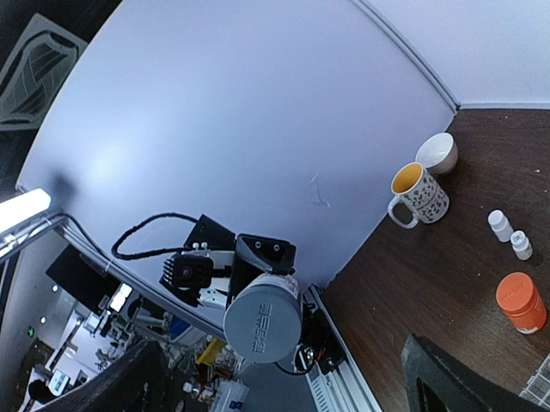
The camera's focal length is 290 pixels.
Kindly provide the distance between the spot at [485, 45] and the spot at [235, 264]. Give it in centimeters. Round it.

70

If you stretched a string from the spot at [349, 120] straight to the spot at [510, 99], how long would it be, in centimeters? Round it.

46

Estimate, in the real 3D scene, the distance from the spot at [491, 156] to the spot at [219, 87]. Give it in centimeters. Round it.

68

